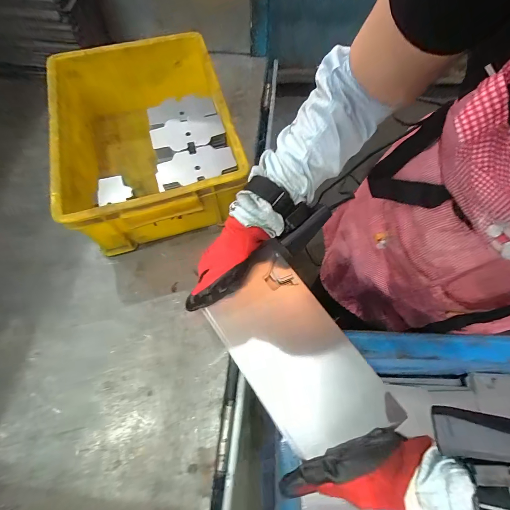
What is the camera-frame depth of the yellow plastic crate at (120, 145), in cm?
48.6
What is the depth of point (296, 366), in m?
0.34
